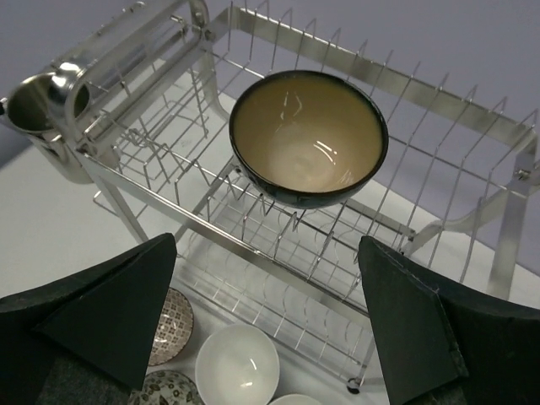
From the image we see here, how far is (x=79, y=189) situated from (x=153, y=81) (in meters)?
0.448

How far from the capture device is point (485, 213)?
371 millimetres

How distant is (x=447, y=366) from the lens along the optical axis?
0.227ft

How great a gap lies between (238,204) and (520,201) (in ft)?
1.579

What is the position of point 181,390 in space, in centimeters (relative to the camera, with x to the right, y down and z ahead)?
(-14.4, 29.0, 49.7)

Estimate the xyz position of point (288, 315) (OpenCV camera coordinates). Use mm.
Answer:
(21, 202, 575)

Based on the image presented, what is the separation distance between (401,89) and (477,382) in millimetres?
346

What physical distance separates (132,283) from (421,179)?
0.633m

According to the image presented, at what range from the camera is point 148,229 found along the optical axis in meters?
0.637

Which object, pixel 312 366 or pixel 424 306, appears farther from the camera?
pixel 312 366

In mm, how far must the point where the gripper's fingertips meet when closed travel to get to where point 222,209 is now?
528

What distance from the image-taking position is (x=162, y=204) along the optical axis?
0.868ft

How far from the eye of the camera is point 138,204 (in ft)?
2.173

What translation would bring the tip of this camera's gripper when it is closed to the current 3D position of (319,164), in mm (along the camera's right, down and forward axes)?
(41, -48, 130)

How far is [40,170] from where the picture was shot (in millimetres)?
687

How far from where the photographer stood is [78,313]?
0.078m

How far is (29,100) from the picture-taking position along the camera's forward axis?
0.317 m

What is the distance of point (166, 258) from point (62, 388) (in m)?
0.065

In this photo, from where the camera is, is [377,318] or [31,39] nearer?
[377,318]

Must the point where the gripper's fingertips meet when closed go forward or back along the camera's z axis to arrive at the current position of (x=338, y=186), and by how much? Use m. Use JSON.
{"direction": "forward", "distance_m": 0.107}

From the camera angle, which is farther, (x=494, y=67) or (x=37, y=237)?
(x=37, y=237)

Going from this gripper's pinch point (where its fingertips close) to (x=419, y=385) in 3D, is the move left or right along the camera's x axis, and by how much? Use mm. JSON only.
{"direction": "right", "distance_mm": 42}

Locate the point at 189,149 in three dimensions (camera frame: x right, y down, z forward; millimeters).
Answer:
(-195, -111, 735)

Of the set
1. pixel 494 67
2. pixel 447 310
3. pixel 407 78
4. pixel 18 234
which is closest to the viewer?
pixel 447 310

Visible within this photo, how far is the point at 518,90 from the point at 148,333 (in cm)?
51.9

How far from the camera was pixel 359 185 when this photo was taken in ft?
0.777

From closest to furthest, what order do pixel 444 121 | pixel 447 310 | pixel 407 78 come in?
pixel 447 310 < pixel 407 78 < pixel 444 121
